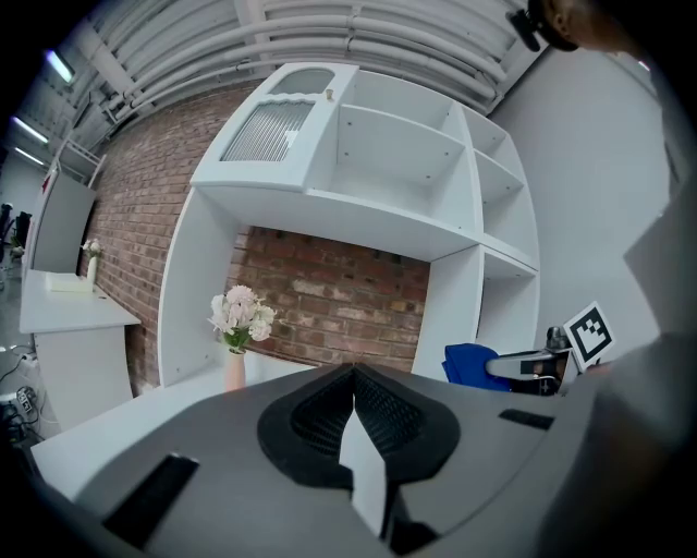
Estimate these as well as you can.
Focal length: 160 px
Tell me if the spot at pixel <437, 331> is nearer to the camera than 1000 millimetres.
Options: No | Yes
Yes

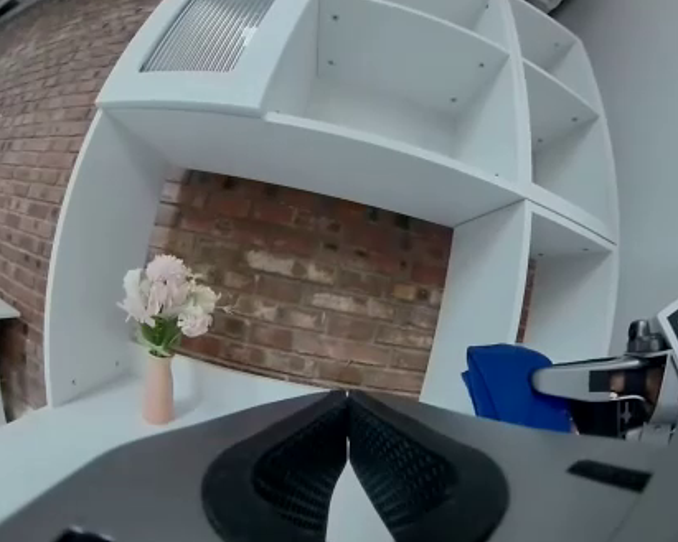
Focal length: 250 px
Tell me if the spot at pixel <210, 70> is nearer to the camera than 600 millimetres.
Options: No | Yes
Yes

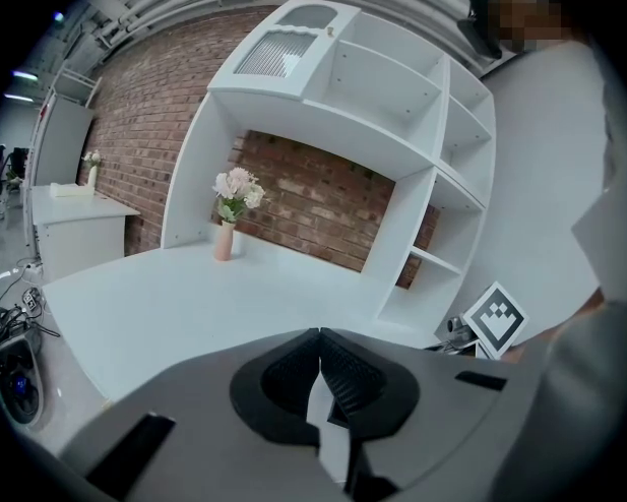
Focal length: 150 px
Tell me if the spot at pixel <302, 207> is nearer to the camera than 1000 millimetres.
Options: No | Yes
Yes

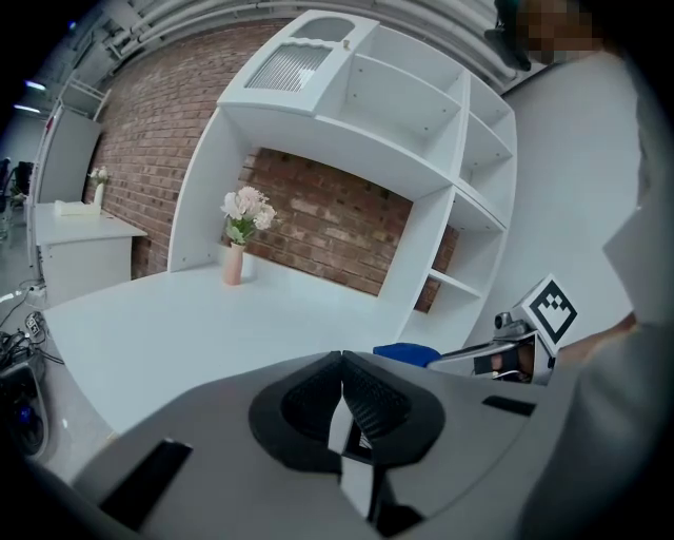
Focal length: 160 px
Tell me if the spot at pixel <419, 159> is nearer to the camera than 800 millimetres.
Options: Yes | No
Yes

